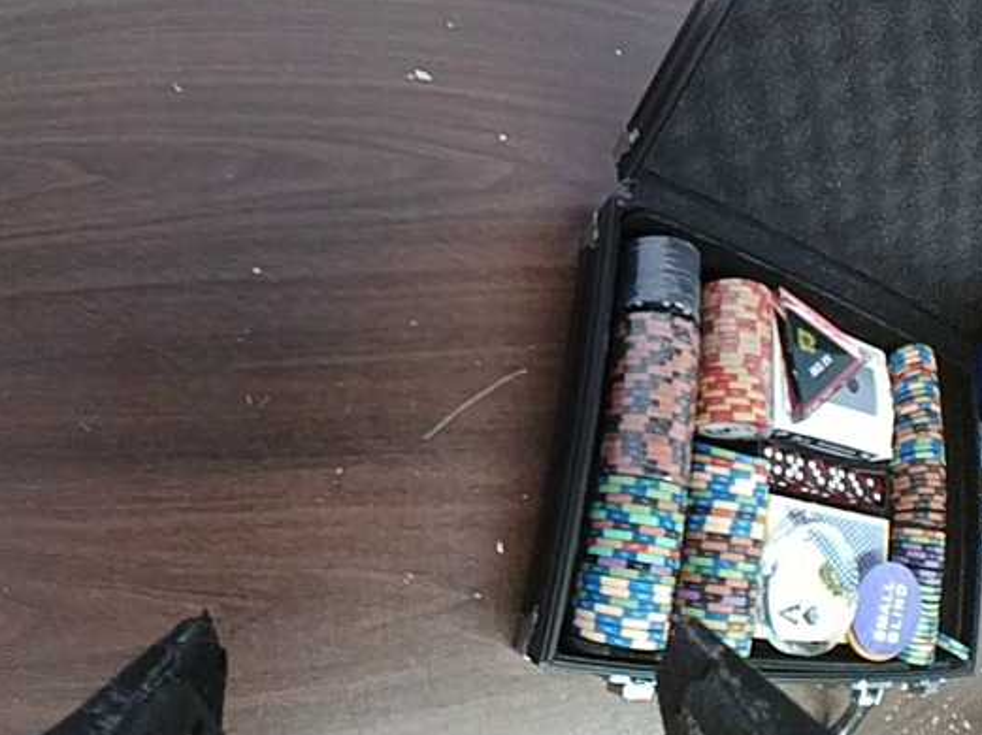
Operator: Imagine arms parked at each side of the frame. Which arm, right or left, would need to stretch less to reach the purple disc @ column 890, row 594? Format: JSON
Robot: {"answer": "right"}
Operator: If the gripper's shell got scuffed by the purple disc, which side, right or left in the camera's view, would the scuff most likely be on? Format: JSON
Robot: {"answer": "right"}
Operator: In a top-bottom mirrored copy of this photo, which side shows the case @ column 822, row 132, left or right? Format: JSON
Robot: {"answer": "right"}
